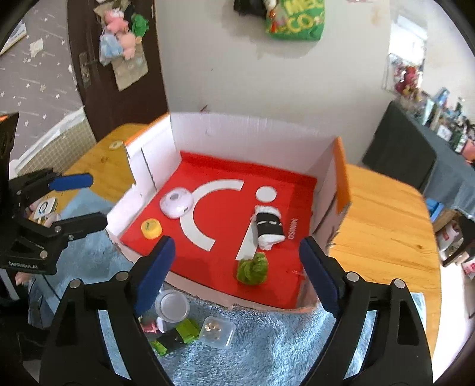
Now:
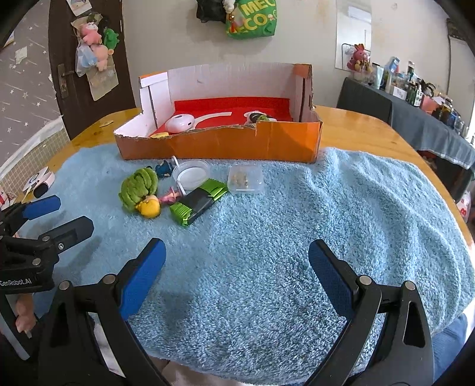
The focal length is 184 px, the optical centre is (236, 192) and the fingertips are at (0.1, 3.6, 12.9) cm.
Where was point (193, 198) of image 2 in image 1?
[169, 340]
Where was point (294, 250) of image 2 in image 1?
out of view
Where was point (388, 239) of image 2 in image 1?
out of view
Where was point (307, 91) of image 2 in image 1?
[333, 217]
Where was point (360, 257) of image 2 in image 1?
out of view
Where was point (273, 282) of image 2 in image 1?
out of view
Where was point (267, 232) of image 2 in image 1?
[219, 378]
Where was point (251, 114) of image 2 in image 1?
[259, 216]
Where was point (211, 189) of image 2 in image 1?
[185, 335]
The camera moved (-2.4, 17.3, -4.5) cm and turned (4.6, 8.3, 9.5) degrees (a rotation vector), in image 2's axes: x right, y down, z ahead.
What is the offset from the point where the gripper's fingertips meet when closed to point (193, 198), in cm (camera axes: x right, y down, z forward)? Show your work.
Same point in image 1: (169, 340)
Lens distortion: too large to triangulate
Estimated depth ≈ 16.0 cm
Right of the camera = (x - centre x) * depth / focal length = (193 - 236) * 16.0 / 184 = -3.7 cm
Down from the camera = (y - centre y) * depth / focal length = (198 - 192) * 16.0 / 184 = 0.5 cm
From the fingertips = (right, down, depth) - fingertips = (-3.7, 0.5, 16.0) - (0.1, 3.6, 12.9) = (-3.8, -3.1, 3.1) cm
Is that point where the fingertips would close? no
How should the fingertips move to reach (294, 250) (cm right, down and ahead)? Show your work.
Same point in image 1: out of view, so can't triangulate
Estimated depth ≈ 12.8 cm
Right of the camera ≈ 4.4 cm
Down from the camera ≈ 4.3 cm
From the fingertips = (right, down, depth) - fingertips = (4.4, 4.3, 12.8) - (0.1, 3.6, 12.9) = (4.3, 0.7, -0.1) cm
Is that point where the fingertips would close? maybe
